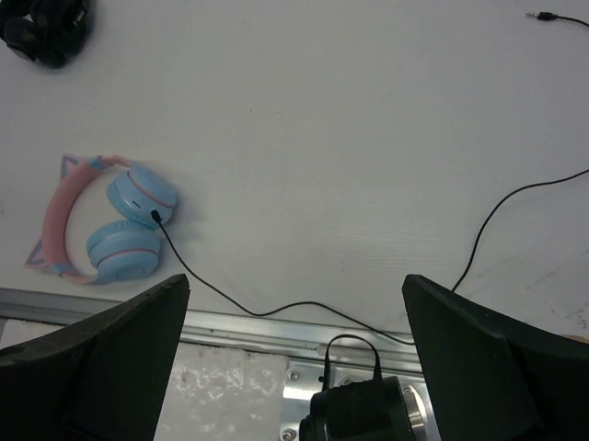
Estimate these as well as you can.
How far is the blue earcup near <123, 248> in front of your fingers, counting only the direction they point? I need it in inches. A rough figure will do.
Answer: 7 inches
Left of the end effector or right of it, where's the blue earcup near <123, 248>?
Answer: left
